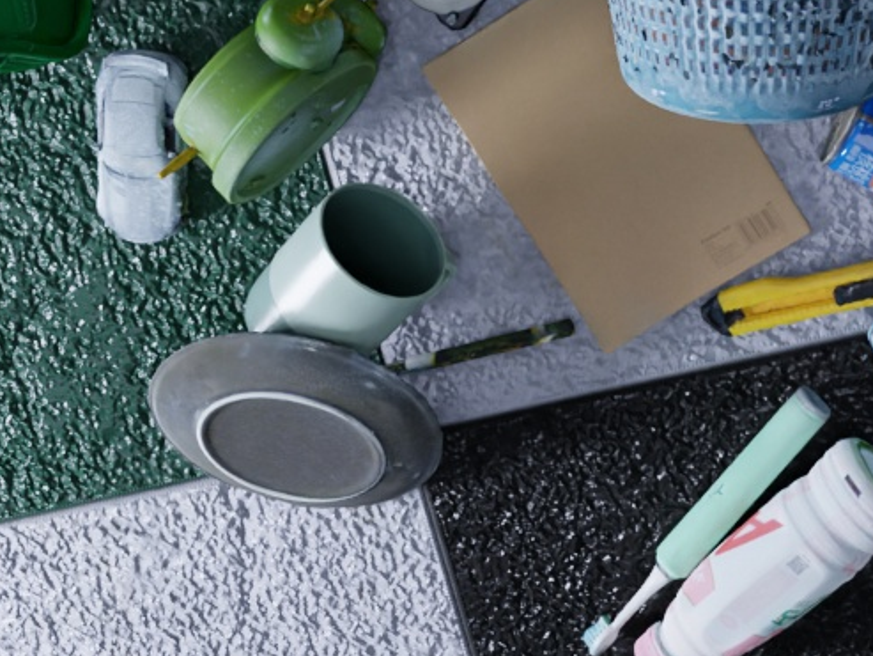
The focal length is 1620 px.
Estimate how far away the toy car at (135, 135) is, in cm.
98.5
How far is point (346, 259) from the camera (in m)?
0.925
